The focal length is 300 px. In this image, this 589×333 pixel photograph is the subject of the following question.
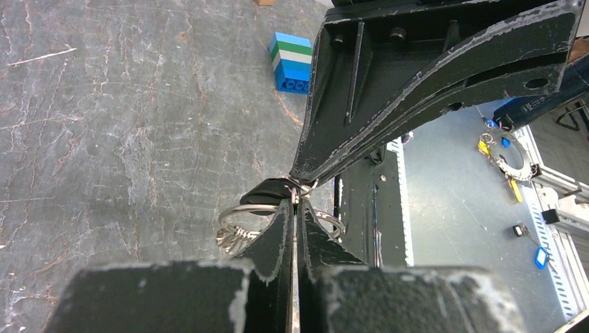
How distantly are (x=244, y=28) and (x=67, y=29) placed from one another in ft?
0.81

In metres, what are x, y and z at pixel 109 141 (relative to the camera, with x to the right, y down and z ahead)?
(-0.213, -0.029, 0.334)

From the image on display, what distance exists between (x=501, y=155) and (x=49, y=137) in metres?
0.79

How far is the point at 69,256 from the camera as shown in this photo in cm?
27.5

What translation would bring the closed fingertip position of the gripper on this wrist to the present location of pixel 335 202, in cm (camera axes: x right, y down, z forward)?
(5.5, 3.1, 28.3)

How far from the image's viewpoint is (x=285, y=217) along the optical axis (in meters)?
0.12

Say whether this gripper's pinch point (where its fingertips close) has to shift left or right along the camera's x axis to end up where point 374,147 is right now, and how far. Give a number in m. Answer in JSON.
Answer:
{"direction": "right", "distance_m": 0.038}

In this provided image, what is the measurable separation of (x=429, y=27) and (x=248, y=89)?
1.169 feet

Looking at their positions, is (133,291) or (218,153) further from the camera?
(218,153)

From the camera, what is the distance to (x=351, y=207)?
436mm

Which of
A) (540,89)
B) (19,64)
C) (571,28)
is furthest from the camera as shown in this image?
(19,64)

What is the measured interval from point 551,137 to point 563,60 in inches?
134.66

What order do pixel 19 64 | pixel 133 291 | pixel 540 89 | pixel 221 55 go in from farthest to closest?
pixel 221 55 → pixel 19 64 → pixel 540 89 → pixel 133 291

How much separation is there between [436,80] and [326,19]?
0.203 feet

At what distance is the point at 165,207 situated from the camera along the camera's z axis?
1.082 feet

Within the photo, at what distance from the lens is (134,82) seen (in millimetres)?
378

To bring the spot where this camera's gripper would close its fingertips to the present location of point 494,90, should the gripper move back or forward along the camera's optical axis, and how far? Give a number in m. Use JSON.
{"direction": "back", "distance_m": 0.018}

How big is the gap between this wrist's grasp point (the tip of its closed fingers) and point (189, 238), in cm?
22.0

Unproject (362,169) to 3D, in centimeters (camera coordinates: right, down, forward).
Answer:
(10.1, 0.3, 47.7)

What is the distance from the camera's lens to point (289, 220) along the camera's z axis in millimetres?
115

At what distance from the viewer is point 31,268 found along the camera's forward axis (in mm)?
260

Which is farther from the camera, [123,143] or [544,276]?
[544,276]

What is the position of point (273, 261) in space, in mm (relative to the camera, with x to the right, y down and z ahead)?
(-7, 24, 77)

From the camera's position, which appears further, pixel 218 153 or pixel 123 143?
pixel 218 153

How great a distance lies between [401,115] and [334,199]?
0.31m

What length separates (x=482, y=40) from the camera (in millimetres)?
106

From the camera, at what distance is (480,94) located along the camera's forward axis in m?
0.13
